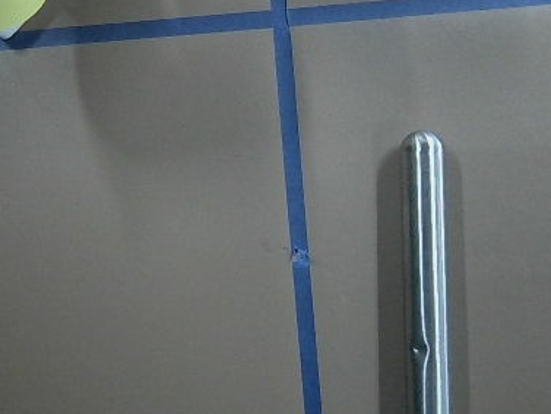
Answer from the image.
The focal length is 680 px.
Looking at this photo, what's the depth of the spot at [81, 258], in m? Reply in plain English. From where the picture was taken, the spot at [81, 258] is about 0.383 m away.
What is the distance between the spot at [262, 410] and the spot at [512, 8], measured point to point, in m? Reply in plain English. From the spot at [262, 410] to the spot at [512, 8] it is 0.267 m.
the depth at the spot at [542, 231], in m? Reply in plain English. From where the picture was taken, the spot at [542, 231] is about 0.387 m away.
Can you tell how far the spot at [512, 8] is from the camera, in m? Reply in plain English. The spot at [512, 8] sits 0.382 m from the camera.
What's the distance to the spot at [66, 157] from the camera position, in m? Reply in plain English. Looking through the camera, the spot at [66, 157] is about 0.380 m away.
